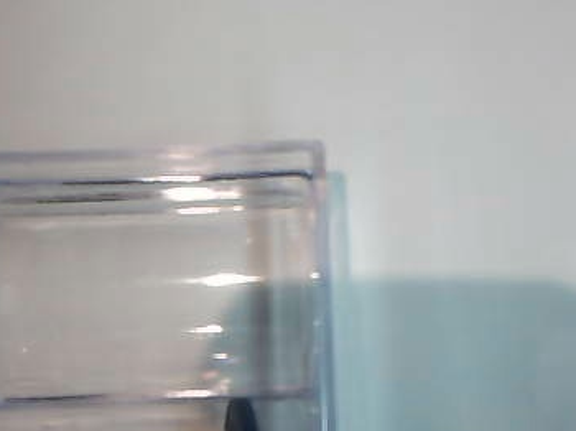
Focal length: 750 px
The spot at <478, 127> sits 156 mm from the camera.
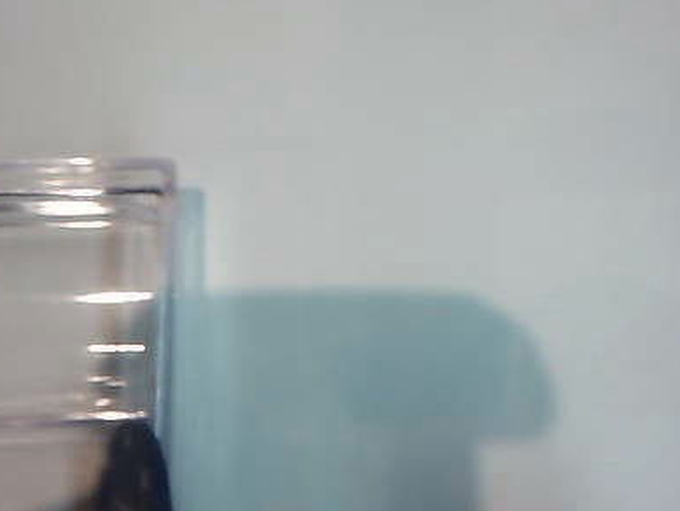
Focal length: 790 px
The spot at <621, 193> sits 172 mm from the camera.
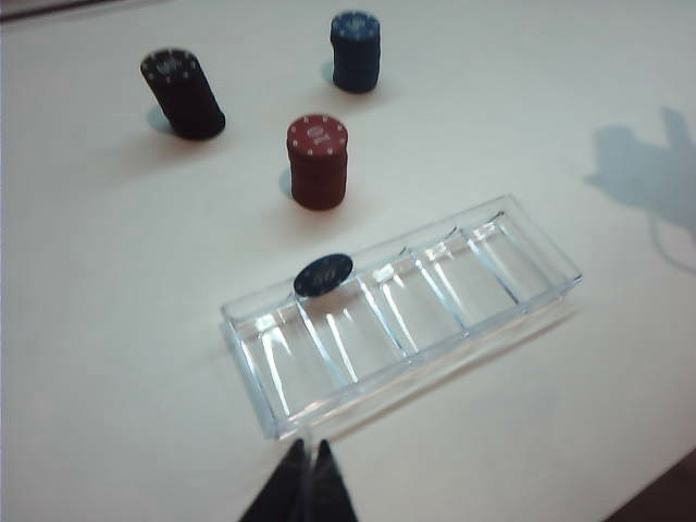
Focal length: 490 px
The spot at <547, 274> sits 325 mm from the camera.
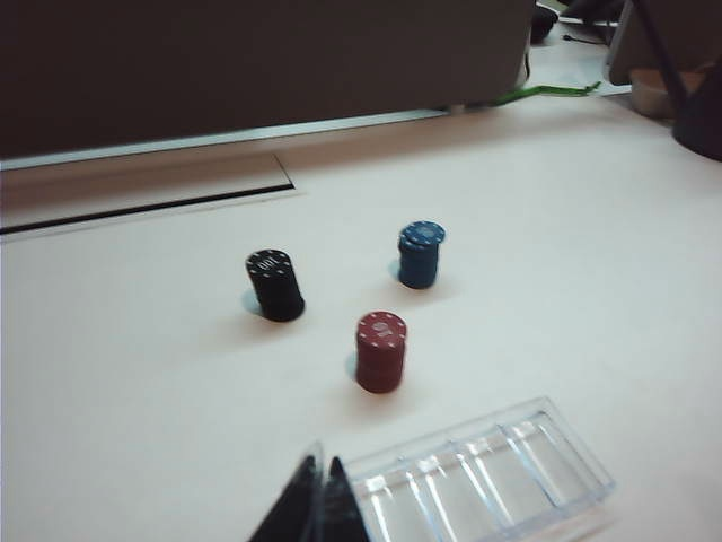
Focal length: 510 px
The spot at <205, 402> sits 389 mm from the camera.
